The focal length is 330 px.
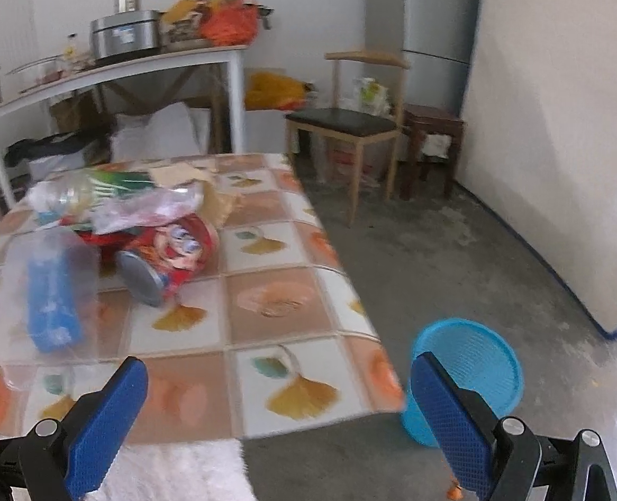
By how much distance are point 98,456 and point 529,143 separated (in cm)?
176.1

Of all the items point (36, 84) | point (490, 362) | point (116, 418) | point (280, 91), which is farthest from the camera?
point (280, 91)

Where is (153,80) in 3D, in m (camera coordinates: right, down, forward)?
(-1.066, -1.236, 1.902)

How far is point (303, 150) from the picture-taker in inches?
78.57

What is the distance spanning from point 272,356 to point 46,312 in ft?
0.676

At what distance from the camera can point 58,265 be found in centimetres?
26.5

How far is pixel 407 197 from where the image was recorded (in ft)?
5.319

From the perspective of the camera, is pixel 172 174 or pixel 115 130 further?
pixel 115 130

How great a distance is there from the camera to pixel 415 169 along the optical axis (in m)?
1.533

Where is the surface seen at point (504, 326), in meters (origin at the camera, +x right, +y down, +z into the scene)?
(0.665, 0.239, 0.930)

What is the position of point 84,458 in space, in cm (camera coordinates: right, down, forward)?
(-5.3, 5.0, 5.2)

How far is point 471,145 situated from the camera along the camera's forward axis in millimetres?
1704

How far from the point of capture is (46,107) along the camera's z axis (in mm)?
1320

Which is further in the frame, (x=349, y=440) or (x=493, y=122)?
(x=493, y=122)

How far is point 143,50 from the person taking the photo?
919 millimetres

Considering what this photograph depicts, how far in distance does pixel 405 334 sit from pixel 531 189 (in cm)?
104.1

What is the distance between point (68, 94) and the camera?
1.449 meters

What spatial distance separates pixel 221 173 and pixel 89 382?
456 mm

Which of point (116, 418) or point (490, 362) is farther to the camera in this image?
point (490, 362)

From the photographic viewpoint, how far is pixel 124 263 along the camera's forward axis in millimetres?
272

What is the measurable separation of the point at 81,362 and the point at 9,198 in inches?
56.62

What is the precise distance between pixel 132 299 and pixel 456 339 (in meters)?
0.663

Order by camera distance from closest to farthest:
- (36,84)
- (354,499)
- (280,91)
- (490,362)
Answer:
(354,499)
(490,362)
(36,84)
(280,91)
